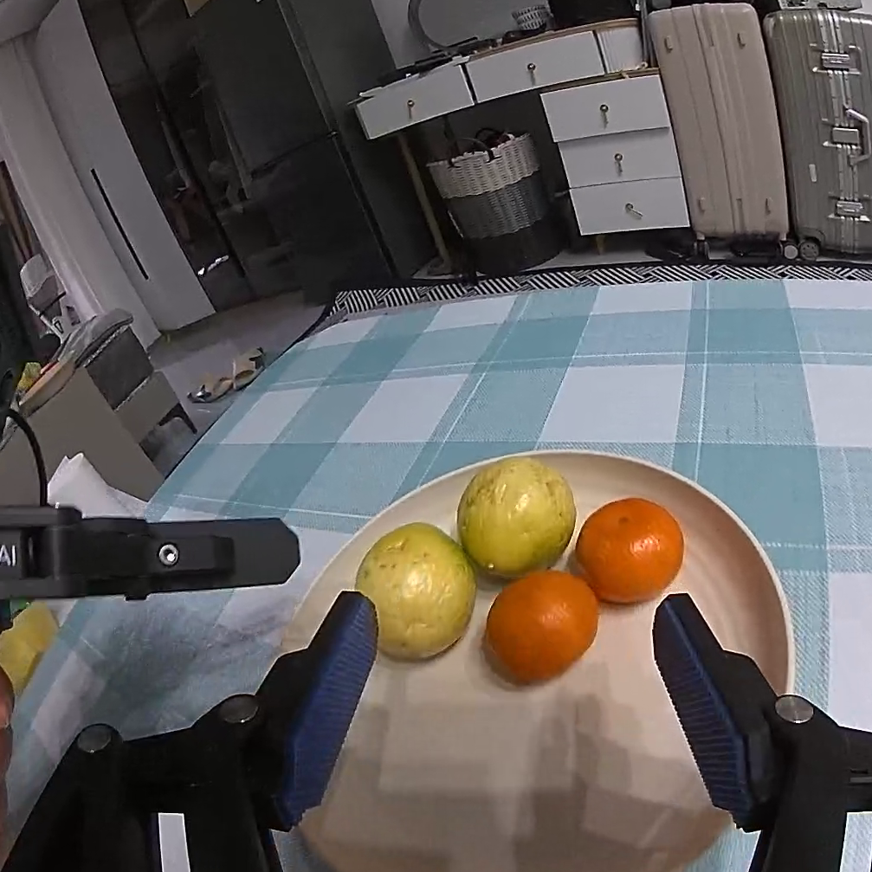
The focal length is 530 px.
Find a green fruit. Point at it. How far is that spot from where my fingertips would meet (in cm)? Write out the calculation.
Where the fingertips would meet: pixel (520, 621), depth ≈ 12.9 cm
Green fruit: pixel (415, 576), depth ≈ 18.2 cm
Forward = object depth - fingertip depth = 18.2 - 12.9 = 5.3 cm
Right of the fingertips ≈ -3.6 cm
Down from the fingertips ≈ -0.1 cm
Straight-line distance = sqrt(forward^2 + right^2 + down^2) = sqrt(5.3^2 + (-3.6)^2 + (-0.1)^2) = 6.4 cm
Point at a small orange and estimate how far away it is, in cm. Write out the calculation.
Pixel: (631, 540)
Edges: (583, 573), (680, 526)
Apparent size = sqrt((680 - 583)^2 + (573 - 526)^2) = 108 px
Physical size ≈ 3.9 cm
Distance = focal length * physical size / apparent size = 530 * 3.9 / 108 = 19.1 cm
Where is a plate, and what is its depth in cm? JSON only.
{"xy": [482, 803], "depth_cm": 15.7}
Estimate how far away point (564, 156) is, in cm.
132.2
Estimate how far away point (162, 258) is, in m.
2.224
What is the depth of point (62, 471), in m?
0.436
